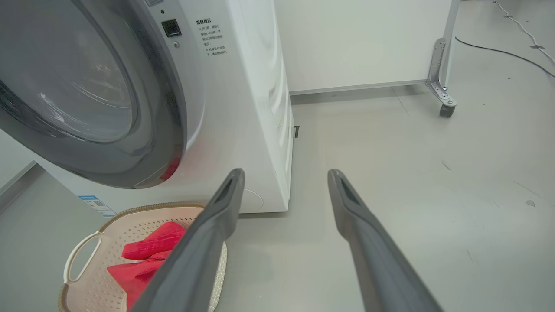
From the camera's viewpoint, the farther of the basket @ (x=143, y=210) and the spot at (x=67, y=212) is the spot at (x=67, y=212).
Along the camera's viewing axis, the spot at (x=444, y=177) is 56.3 cm out.
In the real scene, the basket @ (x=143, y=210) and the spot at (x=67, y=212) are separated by 53.0 cm, point to point.
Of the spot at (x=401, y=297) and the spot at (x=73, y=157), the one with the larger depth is the spot at (x=73, y=157).
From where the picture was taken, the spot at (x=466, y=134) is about 66.7 cm away.
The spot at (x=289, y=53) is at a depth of 84.4 cm.
